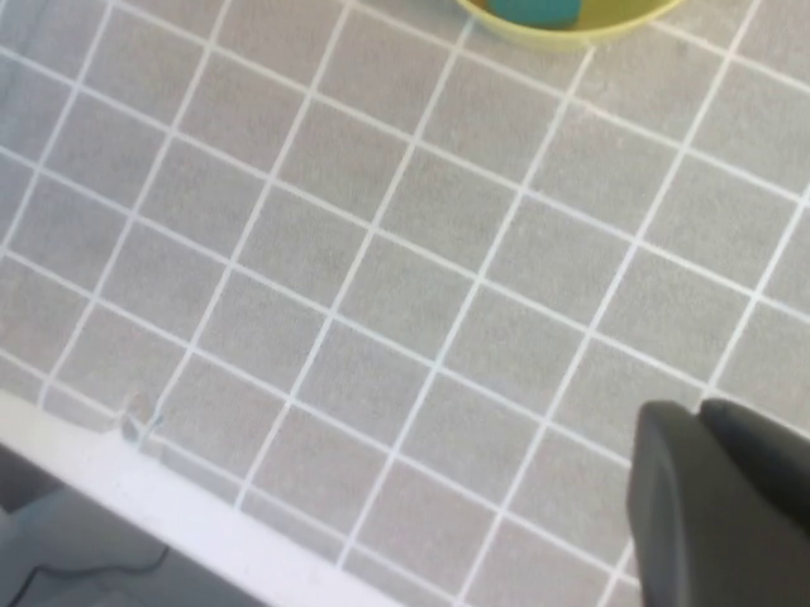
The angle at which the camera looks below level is 82 deg.
